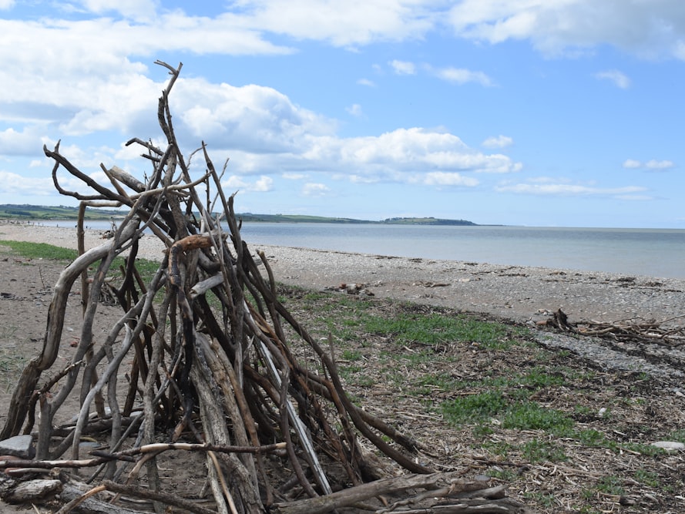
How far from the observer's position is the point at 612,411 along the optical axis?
655cm

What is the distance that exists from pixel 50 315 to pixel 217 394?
3.40ft

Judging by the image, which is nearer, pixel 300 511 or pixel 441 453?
pixel 300 511

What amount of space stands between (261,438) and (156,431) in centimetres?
84

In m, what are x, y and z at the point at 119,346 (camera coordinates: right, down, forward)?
(-2.82, 1.13, 8.00)

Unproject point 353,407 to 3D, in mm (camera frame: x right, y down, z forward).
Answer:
(70, 962, 3998)

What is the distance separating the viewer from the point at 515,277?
23.3m

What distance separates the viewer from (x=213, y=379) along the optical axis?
3.52 meters

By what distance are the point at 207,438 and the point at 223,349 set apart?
1.88 ft

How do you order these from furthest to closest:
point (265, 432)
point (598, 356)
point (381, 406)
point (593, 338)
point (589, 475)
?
point (593, 338) → point (598, 356) → point (381, 406) → point (589, 475) → point (265, 432)

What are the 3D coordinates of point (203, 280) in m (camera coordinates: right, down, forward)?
(-0.81, 0.13, 3.65)

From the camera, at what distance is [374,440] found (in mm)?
3945

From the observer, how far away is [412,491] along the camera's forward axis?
3.59 m

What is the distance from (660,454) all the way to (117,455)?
4.61 meters

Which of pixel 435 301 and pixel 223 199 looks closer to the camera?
pixel 223 199

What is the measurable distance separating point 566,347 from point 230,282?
25.0ft

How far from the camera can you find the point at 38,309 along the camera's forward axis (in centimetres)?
967

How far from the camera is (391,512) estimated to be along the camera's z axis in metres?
3.28

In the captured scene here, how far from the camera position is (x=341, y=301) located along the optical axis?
1308cm

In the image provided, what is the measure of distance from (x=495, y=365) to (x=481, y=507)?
4.66 meters

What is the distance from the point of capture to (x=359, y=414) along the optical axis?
4.14 m

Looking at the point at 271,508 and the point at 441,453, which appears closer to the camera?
the point at 271,508

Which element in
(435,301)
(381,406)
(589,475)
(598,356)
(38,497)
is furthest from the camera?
(435,301)
